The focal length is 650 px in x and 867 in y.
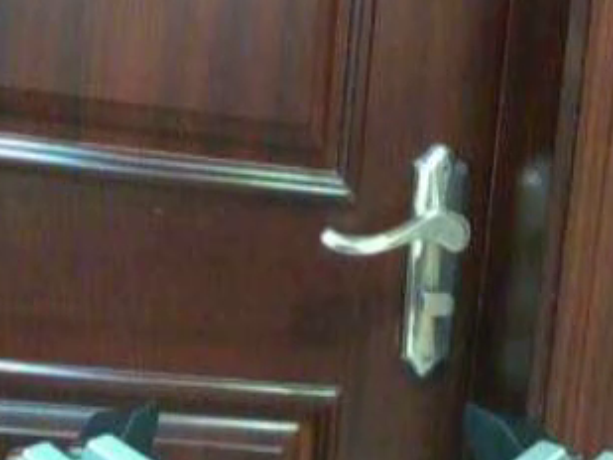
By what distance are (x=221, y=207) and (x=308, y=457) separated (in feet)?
0.582

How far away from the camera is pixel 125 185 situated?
0.508m

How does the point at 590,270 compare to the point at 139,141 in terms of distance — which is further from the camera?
the point at 139,141

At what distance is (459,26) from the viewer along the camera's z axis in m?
0.526

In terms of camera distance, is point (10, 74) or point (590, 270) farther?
point (10, 74)

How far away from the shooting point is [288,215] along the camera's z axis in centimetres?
52.7

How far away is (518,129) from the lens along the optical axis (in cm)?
50.3

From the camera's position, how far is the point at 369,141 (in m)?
0.529

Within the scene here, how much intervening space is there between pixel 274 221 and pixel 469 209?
0.161 metres

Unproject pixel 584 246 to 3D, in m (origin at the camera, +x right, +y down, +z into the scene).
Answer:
(0.187, 0.008, 0.444)

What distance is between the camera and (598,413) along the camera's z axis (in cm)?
45.2

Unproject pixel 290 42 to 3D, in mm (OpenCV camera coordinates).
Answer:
(-13, -112, 513)

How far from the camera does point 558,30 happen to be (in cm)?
45.9

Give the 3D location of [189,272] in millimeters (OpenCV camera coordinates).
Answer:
(-95, 26, 523)

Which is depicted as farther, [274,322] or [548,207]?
[274,322]

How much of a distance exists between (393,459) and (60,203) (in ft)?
1.054

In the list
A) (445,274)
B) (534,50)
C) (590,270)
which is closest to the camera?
(590,270)

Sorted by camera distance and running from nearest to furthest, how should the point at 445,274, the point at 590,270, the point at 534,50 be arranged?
the point at 590,270
the point at 534,50
the point at 445,274

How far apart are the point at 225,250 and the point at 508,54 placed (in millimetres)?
256

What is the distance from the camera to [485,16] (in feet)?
1.727

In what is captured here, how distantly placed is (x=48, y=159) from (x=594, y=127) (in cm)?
39.9

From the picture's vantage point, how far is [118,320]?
52.1 cm

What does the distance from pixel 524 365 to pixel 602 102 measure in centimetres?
14.9
